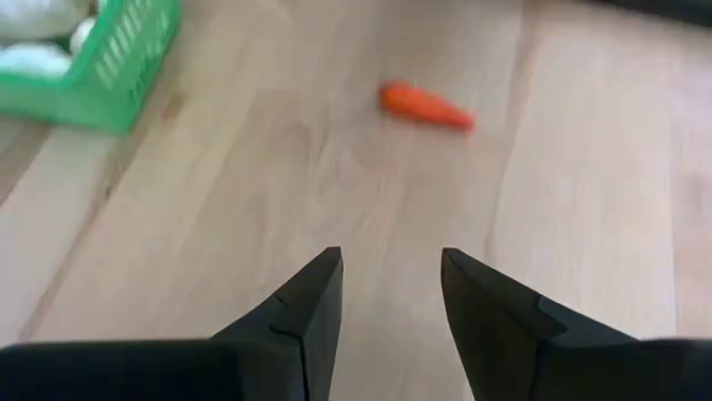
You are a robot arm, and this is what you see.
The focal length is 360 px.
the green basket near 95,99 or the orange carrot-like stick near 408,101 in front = green basket
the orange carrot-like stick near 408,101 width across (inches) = 0.6
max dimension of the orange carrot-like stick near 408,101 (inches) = 2.2
